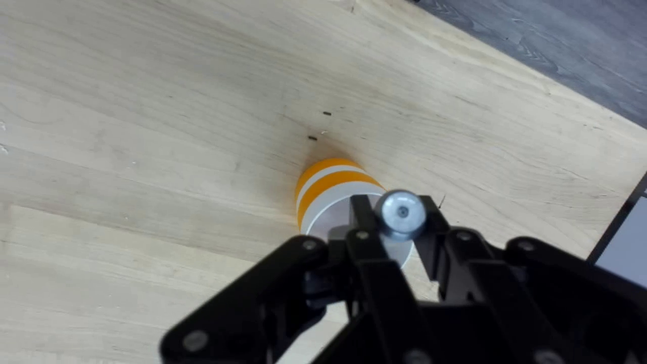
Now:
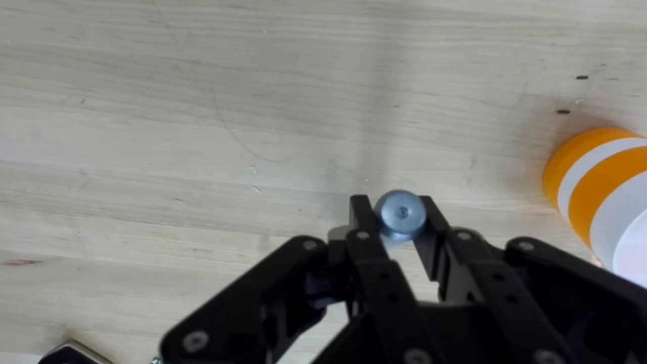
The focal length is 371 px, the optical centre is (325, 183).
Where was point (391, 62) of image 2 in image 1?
[170, 56]
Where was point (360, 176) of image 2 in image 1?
[127, 158]
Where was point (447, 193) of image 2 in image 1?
[213, 192]
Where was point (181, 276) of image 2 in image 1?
out of view
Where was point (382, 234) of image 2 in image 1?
on the gripper
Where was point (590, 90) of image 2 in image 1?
[332, 125]
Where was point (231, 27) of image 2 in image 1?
out of view
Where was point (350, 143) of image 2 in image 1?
[120, 122]
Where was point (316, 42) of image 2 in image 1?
[96, 14]
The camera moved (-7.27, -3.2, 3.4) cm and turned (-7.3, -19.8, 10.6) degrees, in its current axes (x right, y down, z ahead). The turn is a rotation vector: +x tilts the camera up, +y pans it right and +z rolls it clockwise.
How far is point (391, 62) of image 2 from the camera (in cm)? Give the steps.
Same point in image 1: (170, 56)
Lens distortion: small
With the camera's turn undone = (170, 56) rotated by (7.3, 19.8, -10.6) degrees = (279, 33)
Parallax in x = 279 - 391 = -112 px
Pixels from centre = 279 - 325 = -46 px
Depth = (focal length × move right - pixels from centre × move ahead) / parallax = (371 × (-7.27) - (-46) × 3.4) / (-112) = (-2697.17 - (-156.4)) / (-112) = -2540.77 / (-112) = 22.7 cm
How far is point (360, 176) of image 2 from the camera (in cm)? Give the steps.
Same point in image 1: (127, 158)
Lens distortion: small
With the camera's turn undone = (127, 158) rotated by (7.3, 19.8, -10.6) degrees = (264, 137)
Parallax in x = 264 - 360 = -96 px
Pixels from centre = 264 - 325 = -61 px
Depth = (focal length × move right - pixels from centre × move ahead) / parallax = (371 × (-7.27) - (-61) × 3.4) / (-96) = (-2697.17 - (-207.4)) / (-96) = -2489.77 / (-96) = 25.9 cm
